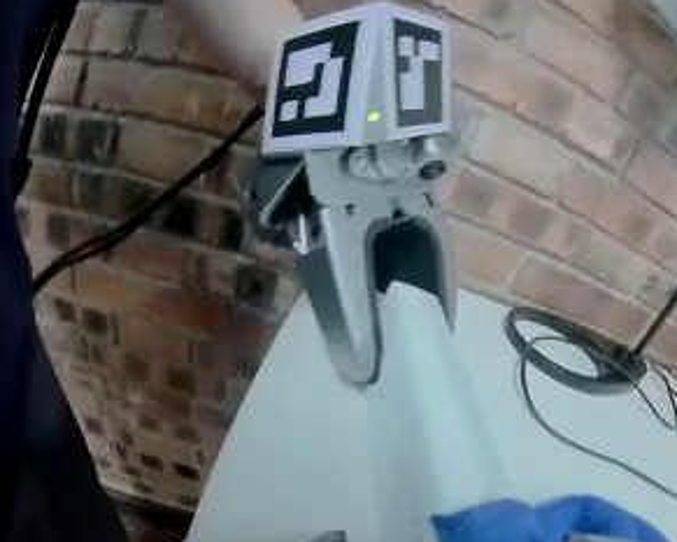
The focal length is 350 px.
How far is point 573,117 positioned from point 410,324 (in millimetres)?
309

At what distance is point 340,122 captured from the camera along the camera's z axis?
0.518 feet

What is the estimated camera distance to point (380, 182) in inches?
7.83

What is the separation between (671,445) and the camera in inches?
8.03

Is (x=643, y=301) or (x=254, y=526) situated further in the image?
(x=643, y=301)

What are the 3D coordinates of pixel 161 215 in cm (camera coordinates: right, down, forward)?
(-20.9, -7.0, 43.0)

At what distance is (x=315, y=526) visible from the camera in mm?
121

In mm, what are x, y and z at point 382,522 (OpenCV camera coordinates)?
(13, 105, 124)

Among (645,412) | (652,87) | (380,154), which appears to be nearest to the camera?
(380,154)

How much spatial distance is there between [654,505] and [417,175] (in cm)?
28.5

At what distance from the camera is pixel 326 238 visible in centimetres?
18.3

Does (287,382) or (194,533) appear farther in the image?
(287,382)

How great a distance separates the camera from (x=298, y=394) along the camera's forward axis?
191 mm

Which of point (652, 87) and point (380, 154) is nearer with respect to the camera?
point (380, 154)

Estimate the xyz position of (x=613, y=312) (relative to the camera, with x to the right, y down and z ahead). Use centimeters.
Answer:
(36.7, 4.1, 37.6)

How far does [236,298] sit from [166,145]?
0.631 feet

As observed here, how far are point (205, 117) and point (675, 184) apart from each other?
1.756ft

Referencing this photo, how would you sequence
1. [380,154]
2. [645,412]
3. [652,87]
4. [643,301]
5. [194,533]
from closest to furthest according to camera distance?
[194,533] < [380,154] < [645,412] < [652,87] < [643,301]

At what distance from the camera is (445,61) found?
0.185 metres

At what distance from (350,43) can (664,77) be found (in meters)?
0.371

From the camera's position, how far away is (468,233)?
0.380 meters

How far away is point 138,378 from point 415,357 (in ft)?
1.740

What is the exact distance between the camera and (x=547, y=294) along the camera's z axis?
0.387 metres
